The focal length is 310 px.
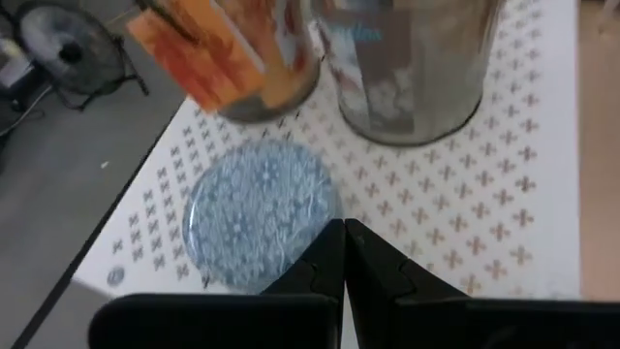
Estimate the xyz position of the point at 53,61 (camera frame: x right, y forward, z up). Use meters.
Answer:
(-1.526, 1.827, 0.686)

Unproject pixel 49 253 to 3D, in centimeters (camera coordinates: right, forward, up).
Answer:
(-128.1, 151.0, -36.7)

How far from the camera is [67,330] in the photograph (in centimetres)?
128.6

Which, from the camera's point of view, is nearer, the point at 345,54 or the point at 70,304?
the point at 345,54

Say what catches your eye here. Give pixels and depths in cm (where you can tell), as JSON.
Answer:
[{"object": "small white perforated shelf", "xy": [464, 194], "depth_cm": 14.1}, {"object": "flat blue disc", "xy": [258, 210]}, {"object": "orange tag", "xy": [207, 44], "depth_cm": 13.3}]

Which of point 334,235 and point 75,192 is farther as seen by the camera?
point 75,192

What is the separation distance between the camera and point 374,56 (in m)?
0.116

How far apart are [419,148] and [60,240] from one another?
191.5cm

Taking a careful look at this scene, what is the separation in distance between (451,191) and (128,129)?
205.1cm

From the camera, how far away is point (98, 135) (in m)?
1.865

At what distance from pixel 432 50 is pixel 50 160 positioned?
93.79 inches

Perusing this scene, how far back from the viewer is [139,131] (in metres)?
1.787

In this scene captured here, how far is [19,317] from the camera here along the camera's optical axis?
1379 millimetres

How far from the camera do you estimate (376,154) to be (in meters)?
0.164

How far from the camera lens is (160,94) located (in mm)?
1914

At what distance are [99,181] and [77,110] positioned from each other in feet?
2.409

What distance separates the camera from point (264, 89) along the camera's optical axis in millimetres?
172

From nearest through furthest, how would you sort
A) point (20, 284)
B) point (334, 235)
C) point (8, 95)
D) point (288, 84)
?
point (334, 235)
point (288, 84)
point (20, 284)
point (8, 95)
